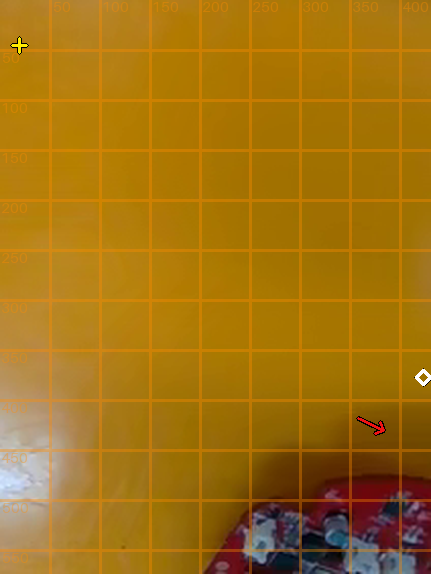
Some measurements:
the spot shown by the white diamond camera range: 21.0 centimeters
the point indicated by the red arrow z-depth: 21.6 centimeters
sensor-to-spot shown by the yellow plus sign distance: 17.1 centimeters
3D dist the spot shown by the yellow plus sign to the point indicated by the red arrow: 13.3 centimeters
